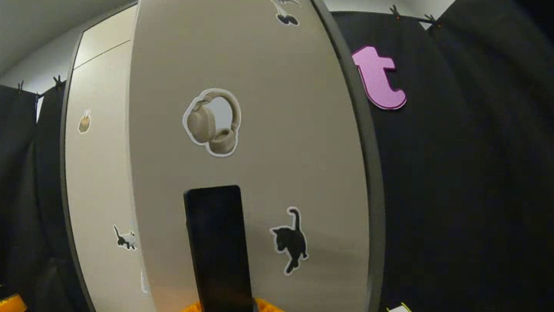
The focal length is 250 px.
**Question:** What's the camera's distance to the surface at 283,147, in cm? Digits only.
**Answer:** 17.9

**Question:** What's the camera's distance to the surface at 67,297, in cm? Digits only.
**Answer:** 45.8

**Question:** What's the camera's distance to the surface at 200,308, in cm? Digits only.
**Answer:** 11.1

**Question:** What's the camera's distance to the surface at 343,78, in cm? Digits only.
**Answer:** 21.7

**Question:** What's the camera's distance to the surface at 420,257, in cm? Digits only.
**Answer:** 66.1

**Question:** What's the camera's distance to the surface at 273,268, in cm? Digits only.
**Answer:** 15.5

